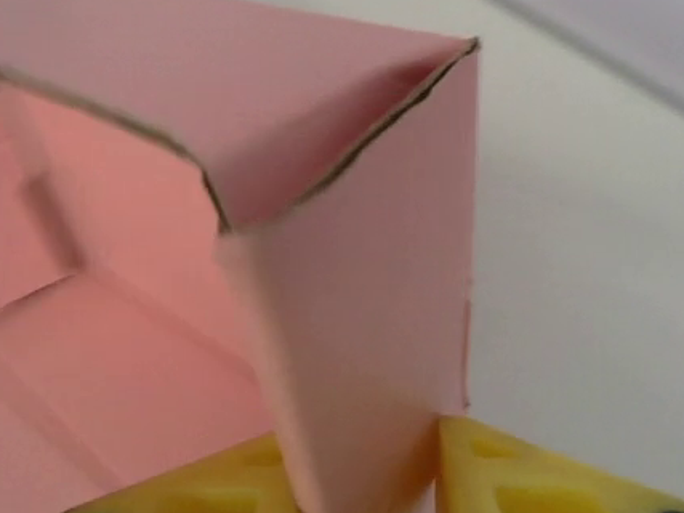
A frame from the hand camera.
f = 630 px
Depth check: is the spot at pixel (582, 58) in front of the spot at pixel (462, 489) from the camera's point of view? (Y/N)
Answer:
N.
In this image, which is closer: the spot at pixel (659, 361) or the spot at pixel (617, 133)? Reply in plain English.
Answer:
In the comparison between the spot at pixel (659, 361) and the spot at pixel (617, 133), the closer to the camera is the spot at pixel (659, 361).
how far away is the spot at pixel (561, 159) from the camera in this shot
Reply in plain English.
Answer:
In this image, the depth of the spot at pixel (561, 159) is roughly 36.6 centimetres.
What is the distance between the spot at pixel (484, 119) and the spot at pixel (617, 133), measured point to point? Reply in plain English.
Answer:
The spot at pixel (617, 133) lies at a distance from the spot at pixel (484, 119) of about 8.9 centimetres.
Need depth of the spot at pixel (484, 119) from the camera. Reply in plain English.
Answer:
In this image, the depth of the spot at pixel (484, 119) is roughly 36.9 centimetres.
dist the spot at pixel (582, 58) to the spot at pixel (462, 489)? Reply in plain English.
Answer:
The estimated distance from the spot at pixel (462, 489) to the spot at pixel (582, 58) is 40.1 centimetres.
How far does the spot at pixel (620, 286) lie from the point of view of this shot? Reply in plain English.
Answer:
Looking through the camera, the spot at pixel (620, 286) is about 33.5 centimetres away.
